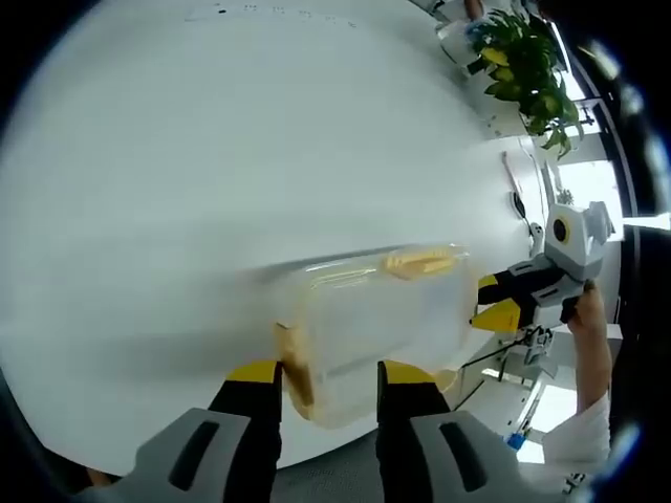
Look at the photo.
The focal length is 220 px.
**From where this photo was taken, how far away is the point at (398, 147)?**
0.227 m

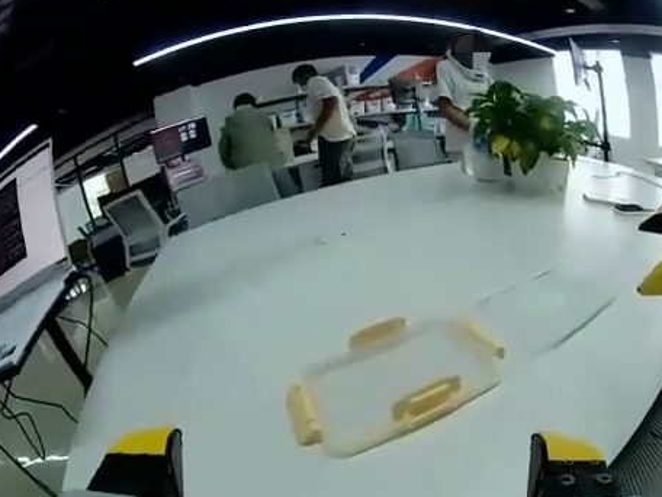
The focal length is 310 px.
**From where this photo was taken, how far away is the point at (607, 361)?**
0.193 m

